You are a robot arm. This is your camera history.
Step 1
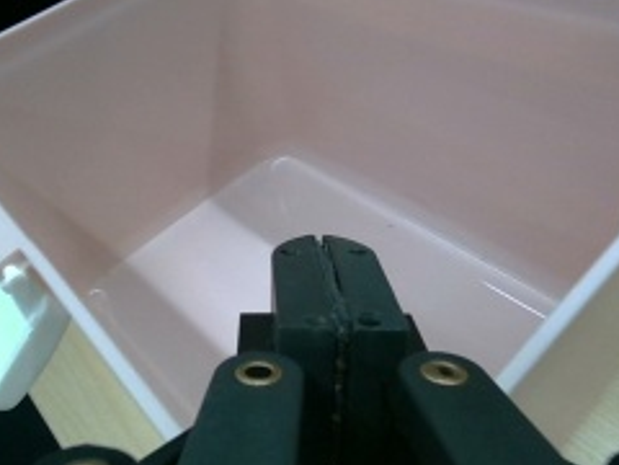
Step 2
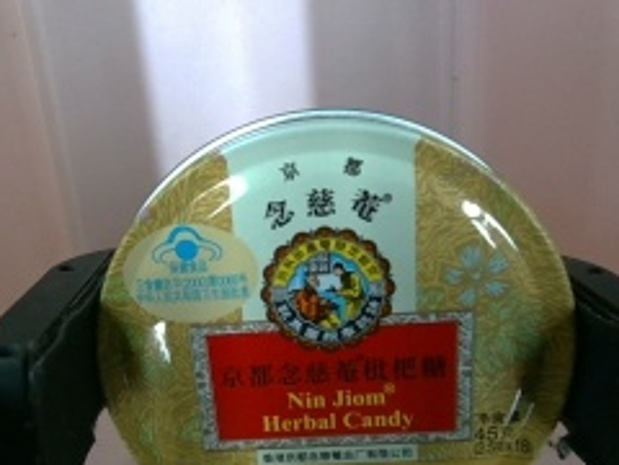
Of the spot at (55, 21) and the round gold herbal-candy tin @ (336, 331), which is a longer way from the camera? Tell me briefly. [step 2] The spot at (55, 21) is further away.
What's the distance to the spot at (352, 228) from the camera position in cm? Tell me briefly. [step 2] I'd say 6.7 centimeters.
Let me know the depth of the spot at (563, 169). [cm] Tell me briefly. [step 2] The camera is 21.5 centimeters from the spot at (563, 169).
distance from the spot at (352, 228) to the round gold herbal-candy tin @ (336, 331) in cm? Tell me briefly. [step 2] I get 1.3 centimeters.
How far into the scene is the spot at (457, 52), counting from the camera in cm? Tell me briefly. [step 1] The spot at (457, 52) sits about 20.2 centimeters away.
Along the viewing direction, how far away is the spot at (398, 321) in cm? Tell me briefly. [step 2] Somewhere near 6.9 centimeters.
